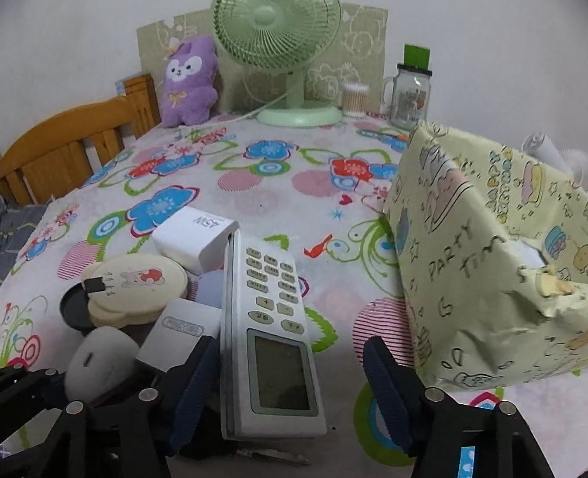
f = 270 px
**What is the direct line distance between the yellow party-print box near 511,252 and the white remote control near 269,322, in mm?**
Approximately 106 mm

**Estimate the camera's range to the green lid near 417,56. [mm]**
Approximately 388 mm

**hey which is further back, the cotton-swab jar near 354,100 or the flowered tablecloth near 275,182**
The cotton-swab jar

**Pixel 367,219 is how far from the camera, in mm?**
Approximately 240 mm

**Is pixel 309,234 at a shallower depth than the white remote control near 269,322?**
No

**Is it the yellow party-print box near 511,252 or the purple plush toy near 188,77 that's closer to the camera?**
The yellow party-print box

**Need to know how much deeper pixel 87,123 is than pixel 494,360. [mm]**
Approximately 476 mm

